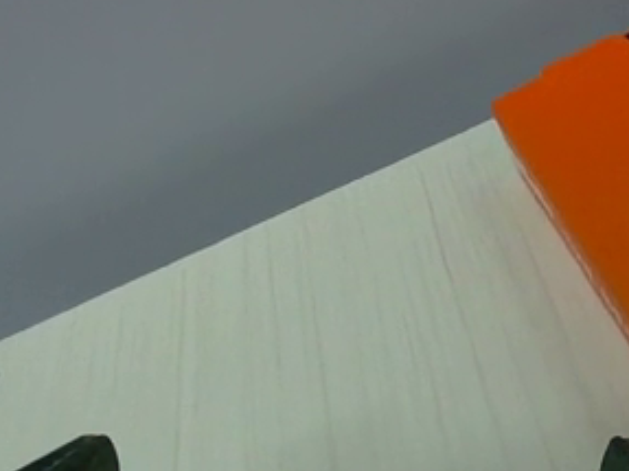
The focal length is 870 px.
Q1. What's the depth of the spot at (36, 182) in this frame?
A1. 284 mm.

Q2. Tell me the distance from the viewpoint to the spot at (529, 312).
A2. 190 mm.

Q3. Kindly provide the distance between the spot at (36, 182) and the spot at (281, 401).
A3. 125 mm.

